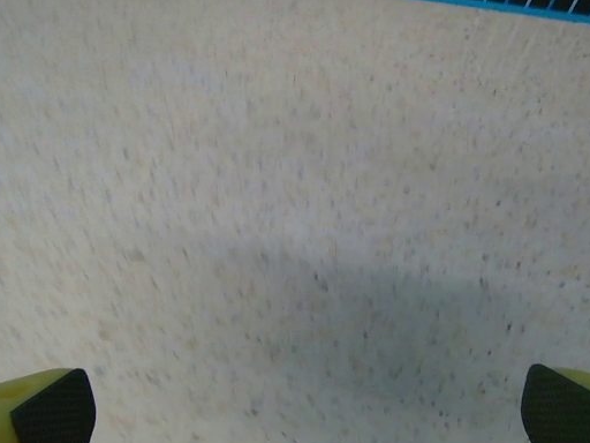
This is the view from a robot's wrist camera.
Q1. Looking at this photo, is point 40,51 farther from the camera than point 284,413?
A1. Yes.

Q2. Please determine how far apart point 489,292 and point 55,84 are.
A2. Approx. 30.9 cm.

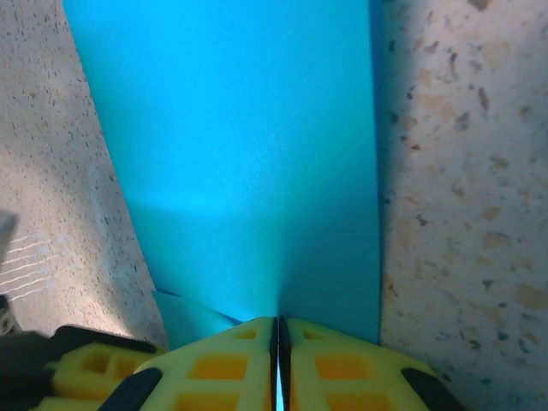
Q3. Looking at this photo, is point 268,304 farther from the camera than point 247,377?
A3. Yes.

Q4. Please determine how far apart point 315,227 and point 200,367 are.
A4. Approx. 3.9 cm.

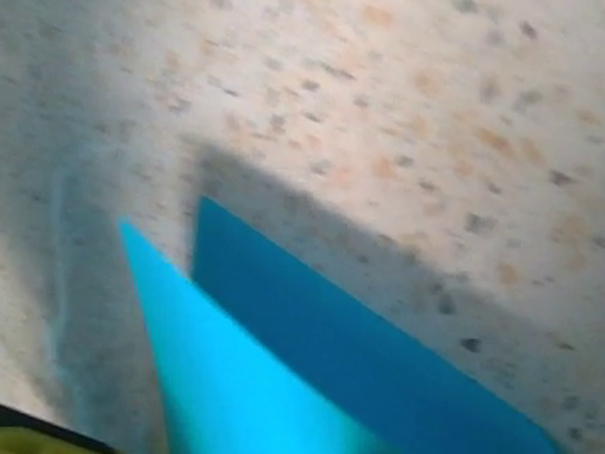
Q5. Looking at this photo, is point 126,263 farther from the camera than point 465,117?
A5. Yes.

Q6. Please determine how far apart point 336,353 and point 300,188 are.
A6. Approx. 2.9 cm.

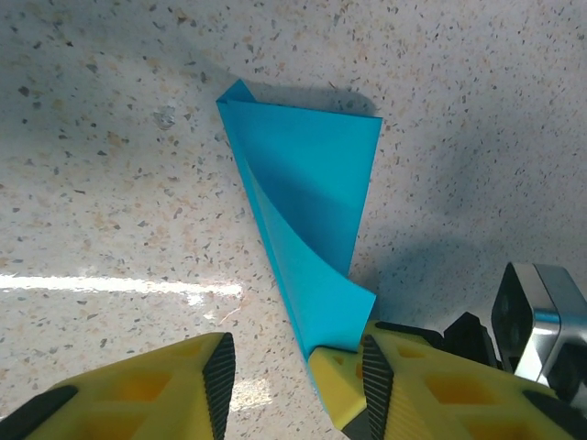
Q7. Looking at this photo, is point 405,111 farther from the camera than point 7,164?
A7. Yes.

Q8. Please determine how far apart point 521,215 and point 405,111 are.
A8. Approx. 18.2 cm.

